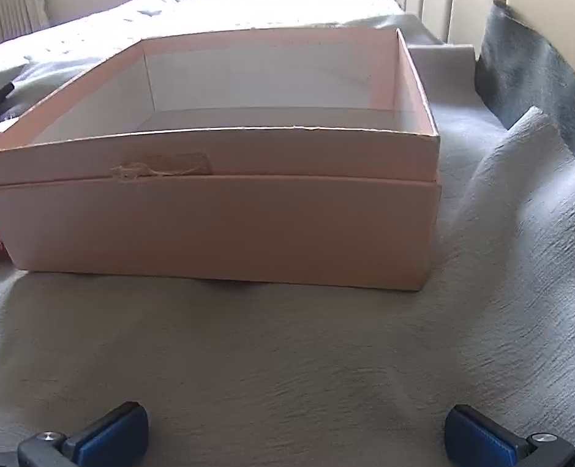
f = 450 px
Is it the point at (87, 250) or the pink box near (215, 142) that's farther from the camera?
=> point at (87, 250)
Which object has the greater depth, the grey blanket near (289, 341) or the point at (195, 103)?
=> point at (195, 103)
the depth at the point at (556, 269), in cm? Round it. Just the number.
=> 15
